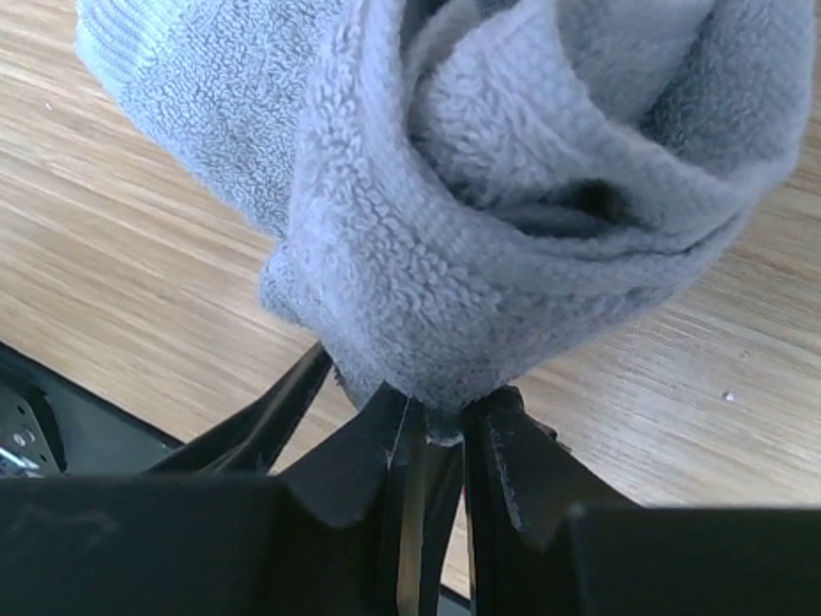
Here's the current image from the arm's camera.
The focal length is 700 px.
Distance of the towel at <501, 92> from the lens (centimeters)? 9.1 cm.
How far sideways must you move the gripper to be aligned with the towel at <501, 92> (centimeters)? Right 0.8 cm.
